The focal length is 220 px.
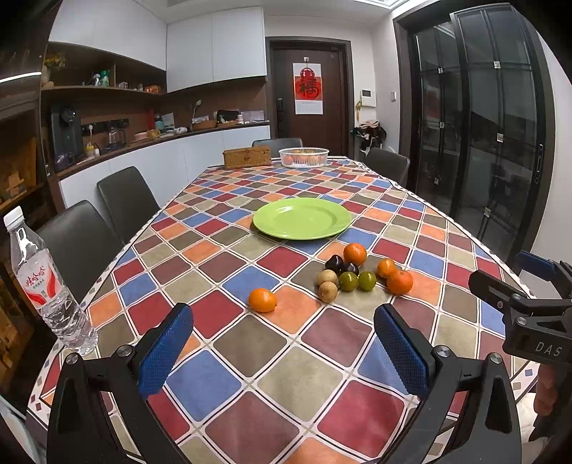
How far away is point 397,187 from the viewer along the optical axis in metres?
0.744

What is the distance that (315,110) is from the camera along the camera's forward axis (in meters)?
2.266

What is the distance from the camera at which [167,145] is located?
156.4 centimetres

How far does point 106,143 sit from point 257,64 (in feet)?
4.984

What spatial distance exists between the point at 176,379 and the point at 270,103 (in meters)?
2.487

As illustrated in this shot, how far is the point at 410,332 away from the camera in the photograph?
0.077 metres

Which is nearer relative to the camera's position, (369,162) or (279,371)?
(279,371)

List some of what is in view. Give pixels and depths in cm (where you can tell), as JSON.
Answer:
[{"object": "wicker box", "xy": [247, 157], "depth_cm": 109.7}, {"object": "water bottle", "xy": [45, 286]}, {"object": "green plate", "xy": [302, 218], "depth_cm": 51.8}, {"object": "white basket", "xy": [303, 157], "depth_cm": 101.0}]

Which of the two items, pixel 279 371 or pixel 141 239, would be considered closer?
pixel 279 371

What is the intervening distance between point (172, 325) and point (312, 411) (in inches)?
6.55

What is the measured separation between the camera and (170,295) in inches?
12.32

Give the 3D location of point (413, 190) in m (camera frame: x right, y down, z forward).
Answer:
(1.300, -0.527, 1.895)

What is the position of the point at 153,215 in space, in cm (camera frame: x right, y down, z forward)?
(-76.6, -16.3, 112.2)

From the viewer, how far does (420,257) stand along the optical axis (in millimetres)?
364

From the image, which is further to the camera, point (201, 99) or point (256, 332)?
point (201, 99)

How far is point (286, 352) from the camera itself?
229 millimetres

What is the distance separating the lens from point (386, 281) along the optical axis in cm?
30.0

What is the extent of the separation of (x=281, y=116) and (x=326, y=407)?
267.9 cm
